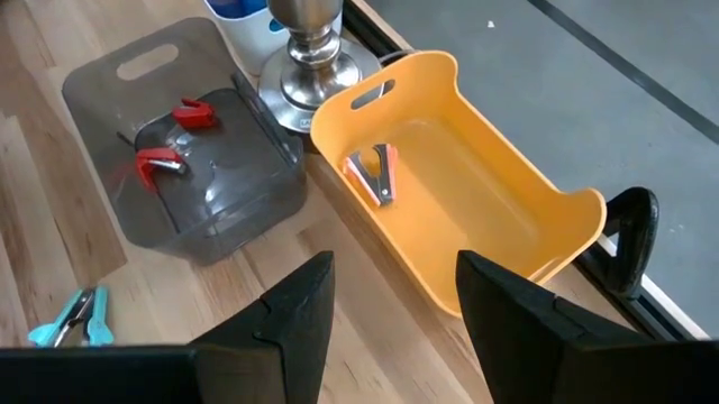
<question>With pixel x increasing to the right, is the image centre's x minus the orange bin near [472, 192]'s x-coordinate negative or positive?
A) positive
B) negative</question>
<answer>B)</answer>
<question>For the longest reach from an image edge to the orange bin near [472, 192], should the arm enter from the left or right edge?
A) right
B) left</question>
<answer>B)</answer>
